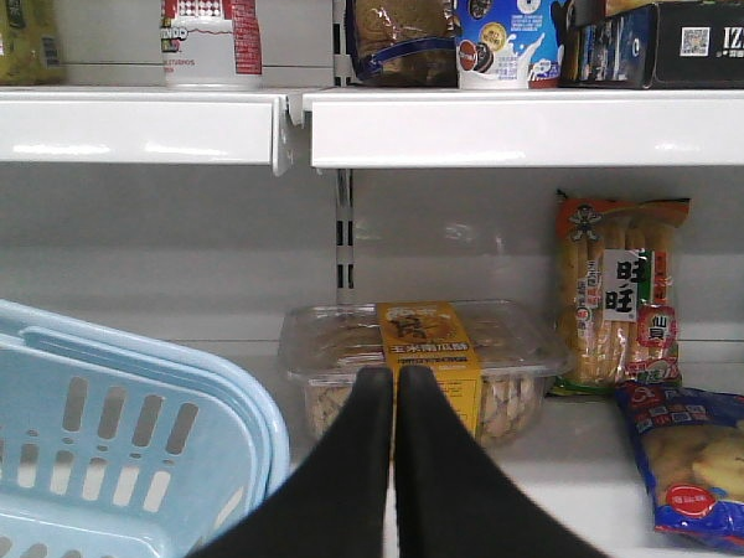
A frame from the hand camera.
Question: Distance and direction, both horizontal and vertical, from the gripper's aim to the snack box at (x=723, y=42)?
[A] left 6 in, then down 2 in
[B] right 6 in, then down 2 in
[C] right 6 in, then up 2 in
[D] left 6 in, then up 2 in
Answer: C

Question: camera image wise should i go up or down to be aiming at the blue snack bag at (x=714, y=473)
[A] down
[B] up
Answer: A

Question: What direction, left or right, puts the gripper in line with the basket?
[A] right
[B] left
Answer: B

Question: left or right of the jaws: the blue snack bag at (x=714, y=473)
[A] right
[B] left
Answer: A

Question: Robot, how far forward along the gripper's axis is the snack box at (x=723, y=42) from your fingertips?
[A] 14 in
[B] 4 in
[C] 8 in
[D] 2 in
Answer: C

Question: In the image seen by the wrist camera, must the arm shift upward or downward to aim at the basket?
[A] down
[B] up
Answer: A

